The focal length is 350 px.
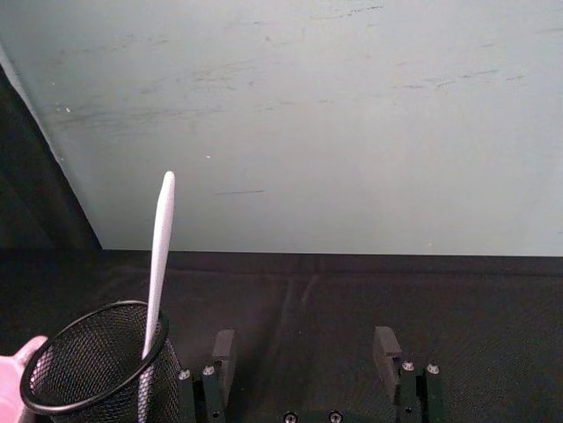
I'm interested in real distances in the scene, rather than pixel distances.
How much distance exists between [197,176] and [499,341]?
0.66 metres

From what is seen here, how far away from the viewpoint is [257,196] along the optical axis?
0.79 meters

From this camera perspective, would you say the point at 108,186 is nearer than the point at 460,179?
No

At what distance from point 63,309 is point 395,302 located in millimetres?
398

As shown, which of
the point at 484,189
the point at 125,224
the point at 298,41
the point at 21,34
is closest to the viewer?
the point at 298,41

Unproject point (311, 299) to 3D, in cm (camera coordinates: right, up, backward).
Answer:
(3.3, -9.3, -37.2)

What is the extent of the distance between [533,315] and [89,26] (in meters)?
0.85

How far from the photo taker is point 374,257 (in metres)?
0.41

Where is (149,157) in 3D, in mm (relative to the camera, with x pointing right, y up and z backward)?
(-308, 129, -808)

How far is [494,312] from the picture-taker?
1.048 feet

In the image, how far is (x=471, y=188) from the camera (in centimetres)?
66.1

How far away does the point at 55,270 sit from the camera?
20.29 inches

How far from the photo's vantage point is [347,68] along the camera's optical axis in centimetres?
60.9

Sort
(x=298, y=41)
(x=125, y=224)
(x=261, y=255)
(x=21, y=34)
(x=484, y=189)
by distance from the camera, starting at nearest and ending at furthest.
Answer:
(x=261, y=255), (x=298, y=41), (x=484, y=189), (x=21, y=34), (x=125, y=224)

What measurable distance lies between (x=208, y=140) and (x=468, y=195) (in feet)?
1.77

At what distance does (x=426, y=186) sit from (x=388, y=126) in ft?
0.47

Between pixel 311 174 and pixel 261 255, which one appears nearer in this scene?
pixel 261 255

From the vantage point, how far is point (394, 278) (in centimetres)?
37.7

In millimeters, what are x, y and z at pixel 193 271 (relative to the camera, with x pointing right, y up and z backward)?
(-113, -77, -446)

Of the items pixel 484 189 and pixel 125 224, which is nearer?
pixel 484 189

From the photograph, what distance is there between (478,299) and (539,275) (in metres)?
0.07

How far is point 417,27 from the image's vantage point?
0.56m

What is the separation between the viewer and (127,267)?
1.589ft
